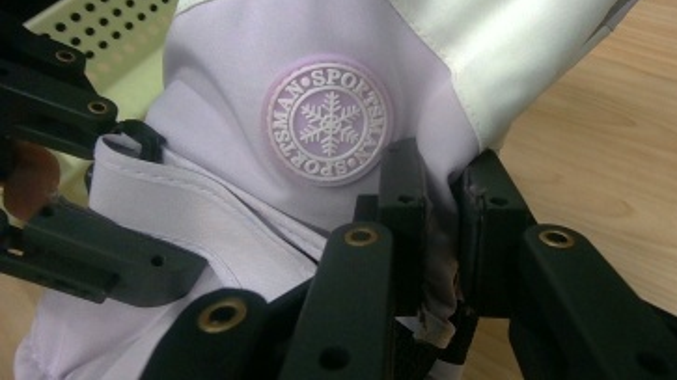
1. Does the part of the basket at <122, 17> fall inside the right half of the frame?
no
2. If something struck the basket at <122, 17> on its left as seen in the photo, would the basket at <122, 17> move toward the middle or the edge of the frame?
the middle
